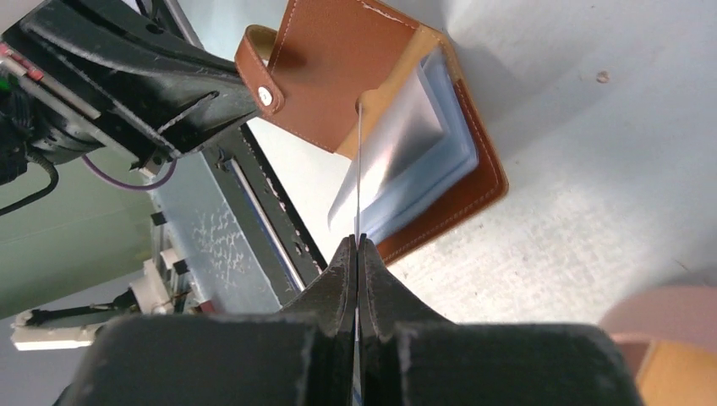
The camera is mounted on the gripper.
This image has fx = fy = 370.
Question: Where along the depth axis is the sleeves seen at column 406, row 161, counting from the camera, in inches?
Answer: 6.3 in

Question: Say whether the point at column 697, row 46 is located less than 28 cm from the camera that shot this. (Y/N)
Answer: Y

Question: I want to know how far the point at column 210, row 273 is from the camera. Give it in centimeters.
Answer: 63.4 cm

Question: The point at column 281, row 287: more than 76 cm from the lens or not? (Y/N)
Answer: N

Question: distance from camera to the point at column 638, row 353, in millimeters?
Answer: 130 mm

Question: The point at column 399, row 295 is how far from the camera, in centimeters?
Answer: 8.7 cm

